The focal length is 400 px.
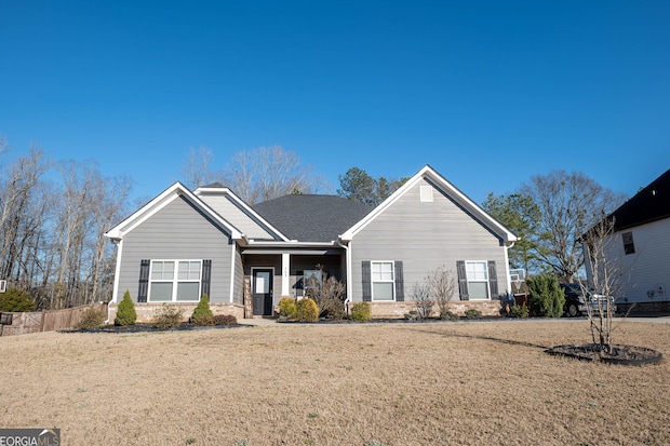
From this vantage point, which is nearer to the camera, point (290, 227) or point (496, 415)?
point (496, 415)

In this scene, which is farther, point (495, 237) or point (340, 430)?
point (495, 237)

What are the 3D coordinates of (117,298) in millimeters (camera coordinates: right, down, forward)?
(-7690, 2671, 14229)

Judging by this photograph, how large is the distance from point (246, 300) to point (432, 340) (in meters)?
9.95

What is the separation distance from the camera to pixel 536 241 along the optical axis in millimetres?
33137

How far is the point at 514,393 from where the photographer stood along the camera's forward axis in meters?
4.90

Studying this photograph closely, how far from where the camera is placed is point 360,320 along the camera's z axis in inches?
554

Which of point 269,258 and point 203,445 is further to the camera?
point 269,258

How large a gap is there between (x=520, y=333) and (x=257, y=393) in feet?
23.8

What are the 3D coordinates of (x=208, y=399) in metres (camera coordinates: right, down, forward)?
(-1.56, 2.17, 4.96)

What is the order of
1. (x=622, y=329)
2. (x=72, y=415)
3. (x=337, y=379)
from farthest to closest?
(x=622, y=329), (x=337, y=379), (x=72, y=415)

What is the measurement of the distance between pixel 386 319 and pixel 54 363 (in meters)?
10.4

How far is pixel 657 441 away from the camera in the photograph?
354cm

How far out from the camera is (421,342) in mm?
8590

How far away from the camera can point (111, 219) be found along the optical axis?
33.3 metres

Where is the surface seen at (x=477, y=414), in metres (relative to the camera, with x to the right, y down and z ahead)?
(1.51, 2.03, 4.26)

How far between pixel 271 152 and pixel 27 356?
29.0 meters

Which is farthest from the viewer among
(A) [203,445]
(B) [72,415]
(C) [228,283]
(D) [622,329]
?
(C) [228,283]

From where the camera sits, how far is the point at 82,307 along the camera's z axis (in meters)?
15.2

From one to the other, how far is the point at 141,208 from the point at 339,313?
832 centimetres

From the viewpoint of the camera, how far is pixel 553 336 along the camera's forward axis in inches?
360

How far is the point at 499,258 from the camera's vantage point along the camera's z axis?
16.7m

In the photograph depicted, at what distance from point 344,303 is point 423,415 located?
1120 centimetres
